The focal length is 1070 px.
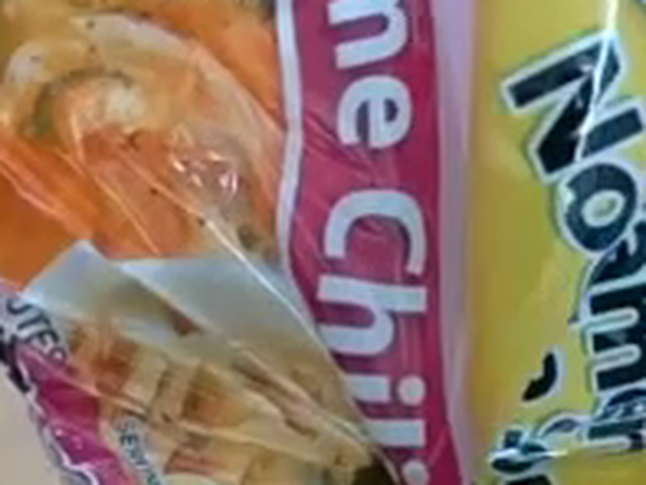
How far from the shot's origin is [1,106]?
10.0cm

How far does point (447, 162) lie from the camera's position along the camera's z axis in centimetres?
8.7

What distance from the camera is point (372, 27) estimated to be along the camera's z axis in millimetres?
89

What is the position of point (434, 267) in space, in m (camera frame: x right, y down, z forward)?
(0.009, 0.002, 0.088)

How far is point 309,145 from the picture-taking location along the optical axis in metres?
0.09

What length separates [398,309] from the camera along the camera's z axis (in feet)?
0.29

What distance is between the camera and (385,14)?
0.09 metres

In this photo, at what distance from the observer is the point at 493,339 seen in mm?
91

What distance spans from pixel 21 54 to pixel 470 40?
0.04 meters

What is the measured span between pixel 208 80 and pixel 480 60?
2.5 centimetres

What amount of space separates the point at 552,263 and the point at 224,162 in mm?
30

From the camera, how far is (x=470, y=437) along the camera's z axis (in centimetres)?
9.3

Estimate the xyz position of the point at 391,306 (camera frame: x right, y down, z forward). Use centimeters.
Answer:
(0.6, 0.6, 8.9)

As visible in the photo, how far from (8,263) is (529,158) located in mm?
51

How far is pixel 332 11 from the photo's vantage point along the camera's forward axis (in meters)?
0.09

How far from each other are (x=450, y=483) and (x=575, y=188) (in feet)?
0.09

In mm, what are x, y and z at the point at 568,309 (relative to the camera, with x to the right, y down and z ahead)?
(21, 6, 93)
